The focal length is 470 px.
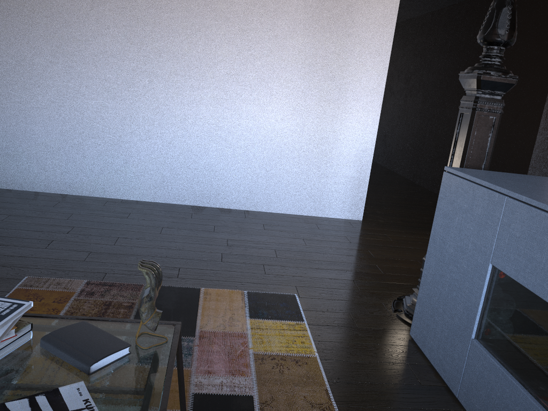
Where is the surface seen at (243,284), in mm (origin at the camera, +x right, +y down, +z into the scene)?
(-169, 428, 2659)

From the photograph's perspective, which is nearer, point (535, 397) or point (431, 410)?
point (535, 397)

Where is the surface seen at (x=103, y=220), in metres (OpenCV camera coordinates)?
(-1.25, 0.09, 3.48)

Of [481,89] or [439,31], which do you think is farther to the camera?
[439,31]

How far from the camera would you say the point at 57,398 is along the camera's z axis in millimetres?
939

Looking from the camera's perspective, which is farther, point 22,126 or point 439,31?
point 439,31

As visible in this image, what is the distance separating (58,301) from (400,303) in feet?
5.79

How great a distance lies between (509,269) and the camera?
1.59 meters

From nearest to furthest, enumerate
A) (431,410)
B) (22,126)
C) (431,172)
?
(431,410) < (22,126) < (431,172)

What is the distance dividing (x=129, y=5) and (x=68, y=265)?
220 centimetres

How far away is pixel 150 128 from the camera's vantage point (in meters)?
3.98

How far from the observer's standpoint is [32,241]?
2911 mm

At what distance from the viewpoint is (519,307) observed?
1.55 meters

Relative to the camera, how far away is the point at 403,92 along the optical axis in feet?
25.1

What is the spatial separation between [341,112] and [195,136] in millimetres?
1275

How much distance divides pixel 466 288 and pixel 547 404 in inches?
20.6

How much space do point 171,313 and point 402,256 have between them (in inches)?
75.4

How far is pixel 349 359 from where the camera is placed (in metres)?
2.03

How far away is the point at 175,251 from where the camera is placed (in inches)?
120

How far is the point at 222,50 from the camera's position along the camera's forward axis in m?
3.88

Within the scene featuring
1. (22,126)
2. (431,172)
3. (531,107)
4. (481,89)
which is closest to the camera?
(481,89)

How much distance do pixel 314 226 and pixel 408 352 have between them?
1.93 meters

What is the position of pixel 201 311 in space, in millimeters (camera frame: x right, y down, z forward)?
(-348, 493, 2280)
